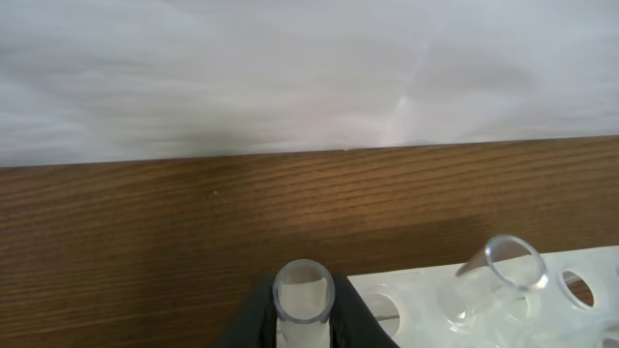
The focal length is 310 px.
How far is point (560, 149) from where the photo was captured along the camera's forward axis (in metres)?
0.32

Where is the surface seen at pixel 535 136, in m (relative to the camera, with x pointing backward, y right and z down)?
(-0.313, 0.234, -0.038)

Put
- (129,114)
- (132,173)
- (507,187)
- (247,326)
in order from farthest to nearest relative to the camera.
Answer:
(507,187)
(132,173)
(129,114)
(247,326)

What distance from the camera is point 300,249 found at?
225 millimetres

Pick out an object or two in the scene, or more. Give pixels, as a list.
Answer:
- upright test tube (304, 288)

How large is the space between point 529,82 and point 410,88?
10.5cm

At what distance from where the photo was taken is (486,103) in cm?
26.7

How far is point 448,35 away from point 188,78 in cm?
17.7

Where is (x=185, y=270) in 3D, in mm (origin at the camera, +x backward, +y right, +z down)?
(-211, -79, 64)

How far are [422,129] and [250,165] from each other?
15.4 centimetres

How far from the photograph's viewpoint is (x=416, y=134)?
28.3cm

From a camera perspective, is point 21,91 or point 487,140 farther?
point 487,140

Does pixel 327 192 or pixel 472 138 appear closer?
pixel 327 192

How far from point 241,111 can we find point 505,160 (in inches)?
9.89

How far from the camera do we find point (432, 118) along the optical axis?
10.63 inches

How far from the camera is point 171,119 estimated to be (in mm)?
234

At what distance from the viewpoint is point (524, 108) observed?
10.97 inches

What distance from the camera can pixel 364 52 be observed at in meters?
0.21
